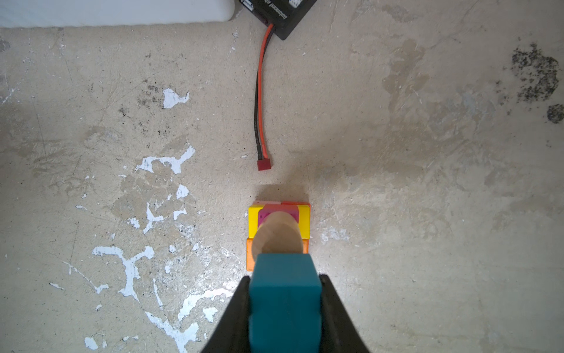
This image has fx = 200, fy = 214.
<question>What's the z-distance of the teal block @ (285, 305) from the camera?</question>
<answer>Depth: 77 mm.</answer>
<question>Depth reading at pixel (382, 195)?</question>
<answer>That's 211 mm.</answer>
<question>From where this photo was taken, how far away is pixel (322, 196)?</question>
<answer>Estimated at 214 mm.</answer>
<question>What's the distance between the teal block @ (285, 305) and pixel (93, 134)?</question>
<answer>approx 277 mm</answer>
